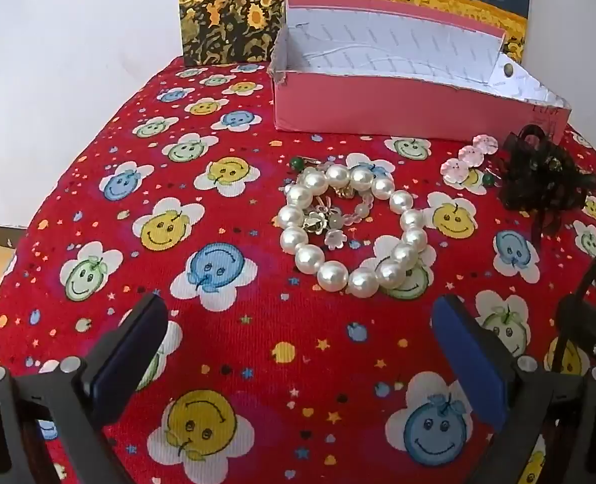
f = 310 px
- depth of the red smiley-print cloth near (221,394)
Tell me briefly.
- The z-distance from the camera to the red smiley-print cloth near (221,394) is 103 mm.
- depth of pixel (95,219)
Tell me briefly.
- The z-distance from the camera to pixel (95,219) is 160 mm.
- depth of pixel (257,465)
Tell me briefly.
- The z-distance from the camera to pixel (257,465) is 86 mm.
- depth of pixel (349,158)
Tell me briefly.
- The z-distance from the camera to pixel (349,158) is 196 mm.
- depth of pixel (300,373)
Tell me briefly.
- The z-distance from the camera to pixel (300,373) is 109 mm.
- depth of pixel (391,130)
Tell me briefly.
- The z-distance from the camera to pixel (391,130) is 211 mm.
